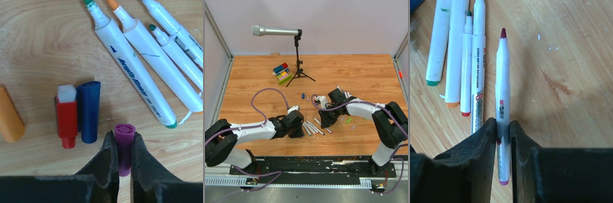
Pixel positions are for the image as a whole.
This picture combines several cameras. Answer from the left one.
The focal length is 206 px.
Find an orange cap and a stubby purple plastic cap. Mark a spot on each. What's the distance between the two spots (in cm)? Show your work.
Orange cap: at (2, 114), depth ≈ 11.1 cm
Stubby purple plastic cap: at (124, 134), depth ≈ 12.1 cm
Gap across the image ≈ 6.8 cm
Depth gap = 12.1 − 11.1 = 1.0 cm
Distance = √(gap across the image² + depth gap²) = √(6.8² + 1.0²) = 6.9 cm
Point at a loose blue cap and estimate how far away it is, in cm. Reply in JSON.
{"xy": [89, 109], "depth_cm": 12.9}
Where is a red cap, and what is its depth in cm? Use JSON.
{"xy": [67, 119], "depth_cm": 12.2}
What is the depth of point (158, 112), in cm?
15.1
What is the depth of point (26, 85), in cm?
11.8
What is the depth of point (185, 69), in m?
0.147
